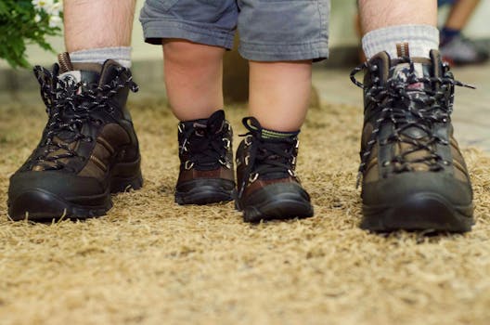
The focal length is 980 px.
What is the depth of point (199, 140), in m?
1.162
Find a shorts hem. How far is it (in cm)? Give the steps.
Pixel: (186, 33)
Edges: (143, 29), (232, 39)
Size in the image = sqrt((232 - 143)**2 + (39 - 29)**2) = 90 px
True size ~ 10.2 cm
Distance from the camera = focal length * true size / size in the image = 980 * 10.2 / 90 = 111.1 cm
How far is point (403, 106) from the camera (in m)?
1.010
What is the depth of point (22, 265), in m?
0.942
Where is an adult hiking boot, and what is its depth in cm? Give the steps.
Pixel: (412, 148)
Edges: (399, 45), (421, 229)
Size in the image = sqrt((421 - 399)**2 + (229 - 45)**2) = 185 px
True size ~ 18.7 cm
Distance from the camera = focal length * true size / size in the image = 980 * 18.7 / 185 = 99.1 cm
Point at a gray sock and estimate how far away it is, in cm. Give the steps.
Pixel: (400, 36)
Edges: (362, 43), (438, 37)
Size in the image = sqrt((438 - 362)**2 + (43 - 37)**2) = 76 px
True size ~ 8.0 cm
Distance from the camera = focal length * true size / size in the image = 980 * 8.0 / 76 = 103.2 cm
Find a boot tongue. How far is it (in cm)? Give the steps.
Pixel: (412, 93)
Edges: (406, 43), (416, 168)
Size in the image = sqrt((416 - 406)**2 + (168 - 43)**2) = 125 px
True size ~ 13.0 cm
Distance from the camera = focal length * true size / size in the image = 980 * 13.0 / 125 = 101.9 cm
